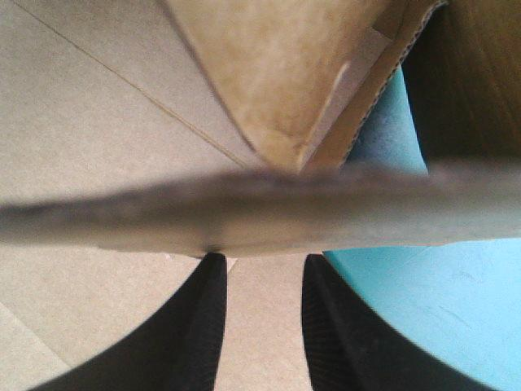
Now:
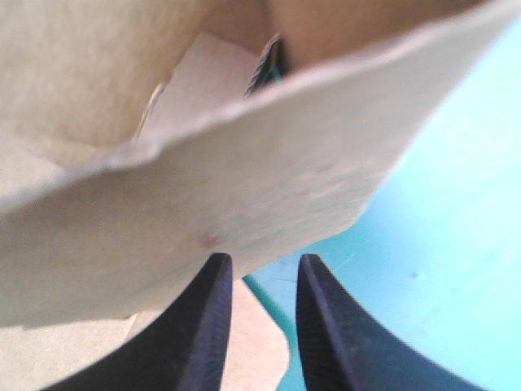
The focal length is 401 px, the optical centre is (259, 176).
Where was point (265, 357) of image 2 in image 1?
hidden
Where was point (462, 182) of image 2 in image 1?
out of view
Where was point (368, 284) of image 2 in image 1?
[491, 257]
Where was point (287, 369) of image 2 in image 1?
hidden
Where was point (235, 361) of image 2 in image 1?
hidden
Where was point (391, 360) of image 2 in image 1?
on the gripper
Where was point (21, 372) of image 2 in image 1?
[90, 322]
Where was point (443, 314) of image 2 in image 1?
out of view
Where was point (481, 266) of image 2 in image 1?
out of view
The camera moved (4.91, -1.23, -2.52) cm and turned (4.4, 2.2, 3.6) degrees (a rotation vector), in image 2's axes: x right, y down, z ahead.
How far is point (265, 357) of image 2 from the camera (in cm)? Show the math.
Same point in image 1: hidden, so can't triangulate
Depth ~ 24.0 cm
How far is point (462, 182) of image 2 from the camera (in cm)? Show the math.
Same point in image 1: out of view, so can't triangulate
Depth ~ 21.9 cm
